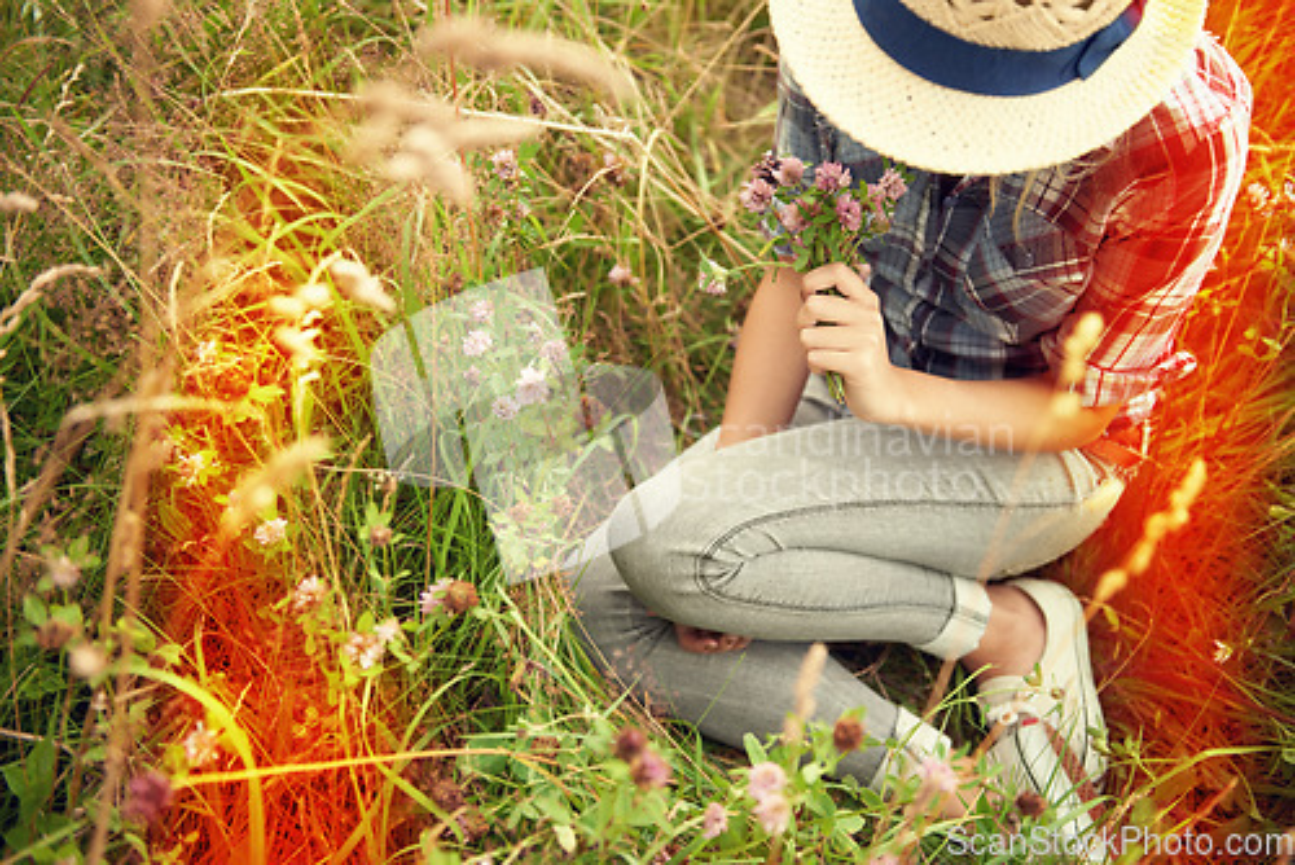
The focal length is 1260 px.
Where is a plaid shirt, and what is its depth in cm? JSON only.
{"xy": [1058, 244], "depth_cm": 103.8}
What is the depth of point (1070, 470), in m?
1.16
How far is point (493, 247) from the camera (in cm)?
120.3
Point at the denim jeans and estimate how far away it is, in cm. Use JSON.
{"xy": [822, 563], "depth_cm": 114.4}
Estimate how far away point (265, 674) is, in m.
1.02
